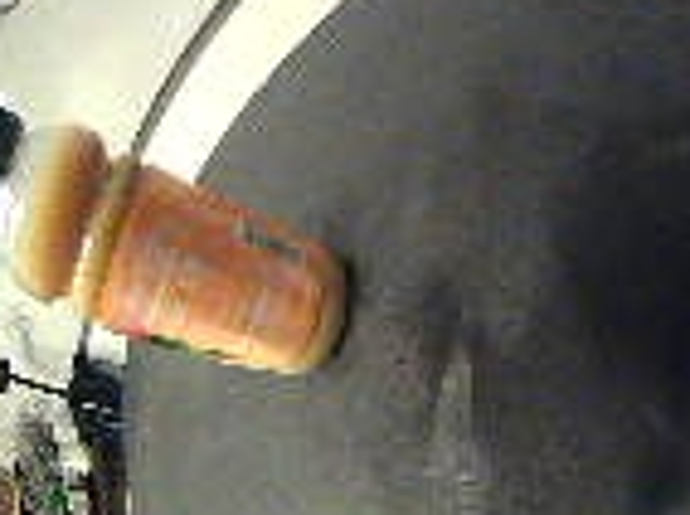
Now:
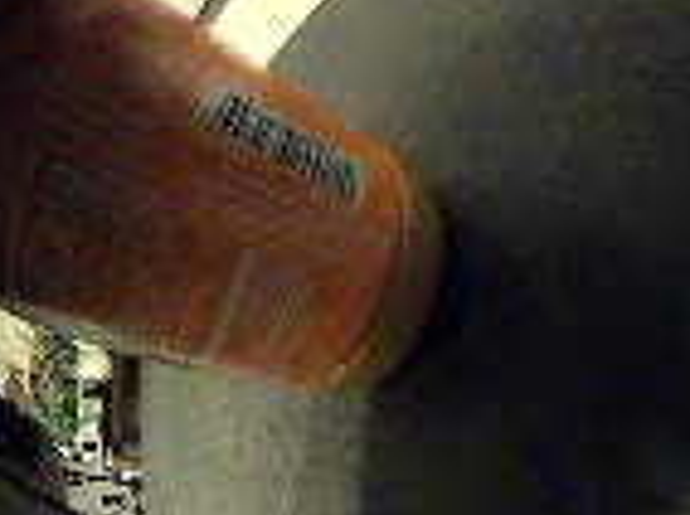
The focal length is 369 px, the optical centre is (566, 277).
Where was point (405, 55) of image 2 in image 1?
[278, 200]
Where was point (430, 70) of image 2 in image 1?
[288, 214]
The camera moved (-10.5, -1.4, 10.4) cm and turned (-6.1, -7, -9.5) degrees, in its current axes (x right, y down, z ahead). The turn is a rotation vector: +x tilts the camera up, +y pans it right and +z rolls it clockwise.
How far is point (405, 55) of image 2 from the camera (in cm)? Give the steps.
In image 1: (278, 200)
Lens distortion: too large to triangulate
Depth ≈ 15.4 cm
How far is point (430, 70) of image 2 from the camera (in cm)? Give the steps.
In image 1: (288, 214)
Lens distortion: too large to triangulate
Depth ≈ 13.7 cm
